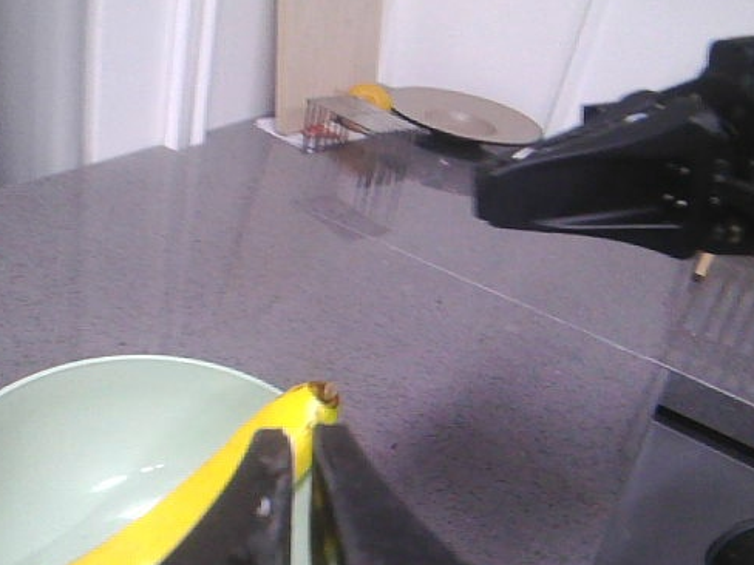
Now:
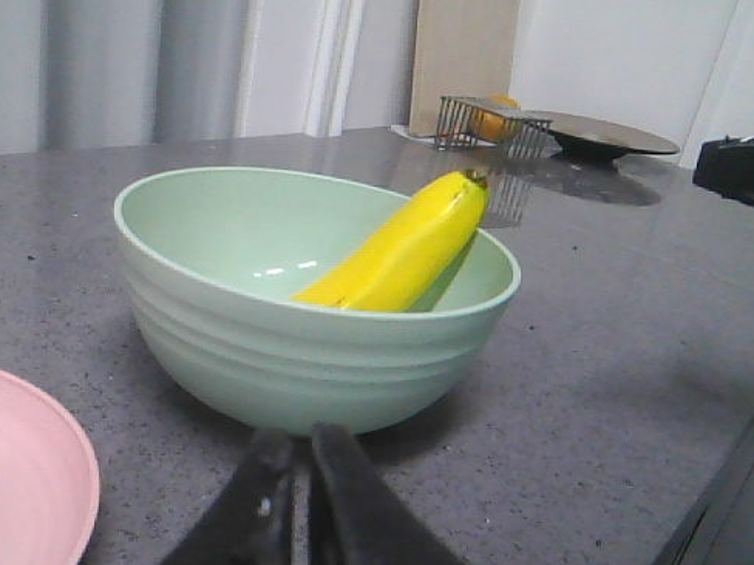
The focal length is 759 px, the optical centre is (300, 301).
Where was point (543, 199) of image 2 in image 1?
[410, 215]
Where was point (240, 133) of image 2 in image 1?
[91, 157]
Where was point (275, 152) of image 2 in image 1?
[131, 182]
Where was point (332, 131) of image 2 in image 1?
[195, 138]
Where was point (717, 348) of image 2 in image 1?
[568, 421]
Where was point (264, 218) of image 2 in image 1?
[109, 392]
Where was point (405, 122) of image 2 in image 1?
[272, 113]
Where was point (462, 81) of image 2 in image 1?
[329, 65]
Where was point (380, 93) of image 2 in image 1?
[244, 88]
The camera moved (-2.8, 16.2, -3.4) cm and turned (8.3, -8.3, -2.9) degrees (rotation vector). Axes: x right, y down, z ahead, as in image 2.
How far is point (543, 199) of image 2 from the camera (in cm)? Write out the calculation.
Same point in image 1: (410, 215)
Lens distortion: small
Without the rotation = (410, 215) rotated by (-8.3, 8.3, 2.9) degrees = (526, 333)
Shift in y = 333 - 199 = 134 px
Pixels from centre = 333 - 301 = 32 px
Depth = (focal length * move down - pixels from centre * move ahead) / shift = (759 * 16.2 - 32 * (-3.4)) / 134 = (12295.8 - (-108.8)) / 134 = 12404.6 / 134 = 92.6 cm
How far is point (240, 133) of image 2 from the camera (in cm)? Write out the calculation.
Same point in image 1: (91, 157)
Lens distortion: small
Without the rotation = (91, 157) rotated by (-8.3, 8.3, 2.9) degrees = (213, 264)
Shift in y = 264 - 133 = 131 px
Pixels from centre = 264 - 301 = -37 px
Depth = (focal length * move down - pixels from centre * move ahead) / shift = (759 * 16.2 - (-37) * (-3.4)) / 131 = (12295.8 - 125.8) / 131 = 12170 / 131 = 92.9 cm
